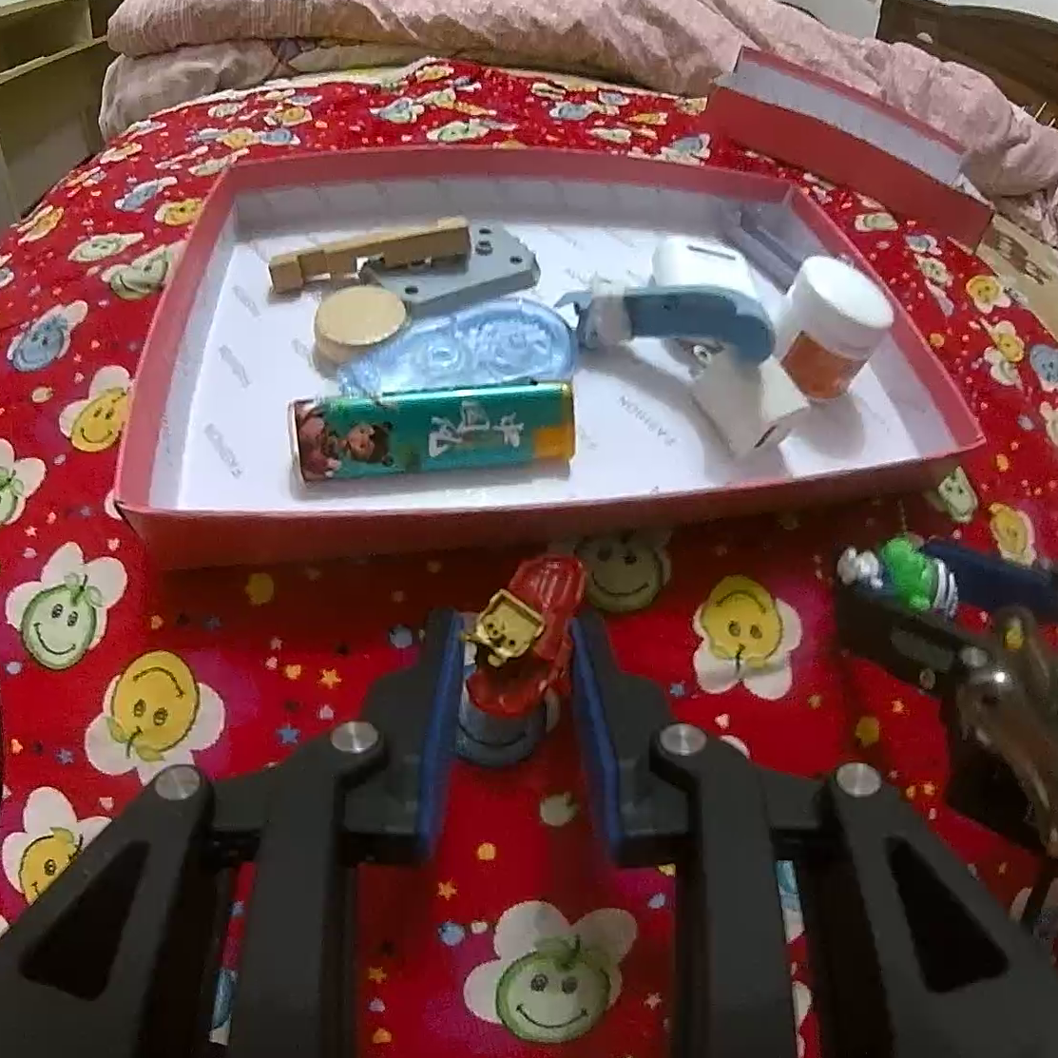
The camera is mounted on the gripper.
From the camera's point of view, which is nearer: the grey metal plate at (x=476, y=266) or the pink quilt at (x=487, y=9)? the grey metal plate
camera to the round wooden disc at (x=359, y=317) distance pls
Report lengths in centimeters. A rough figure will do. 18 cm
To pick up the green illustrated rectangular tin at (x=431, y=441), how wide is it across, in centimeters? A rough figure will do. 2 cm
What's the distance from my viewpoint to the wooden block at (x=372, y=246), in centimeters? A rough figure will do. 20 cm
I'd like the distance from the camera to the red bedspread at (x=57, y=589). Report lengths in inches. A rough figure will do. 5 in
